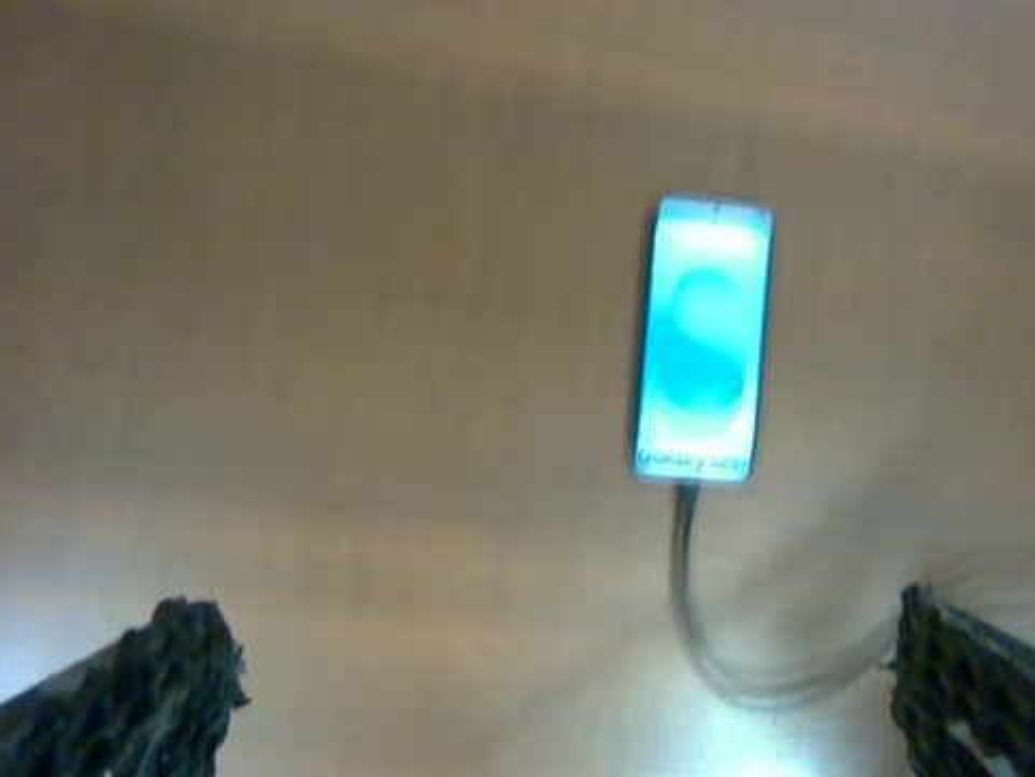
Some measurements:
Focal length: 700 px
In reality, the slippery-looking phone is 7.3 cm wide.
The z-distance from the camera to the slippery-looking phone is 42.7 cm.
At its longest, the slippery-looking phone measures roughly 17.2 cm.
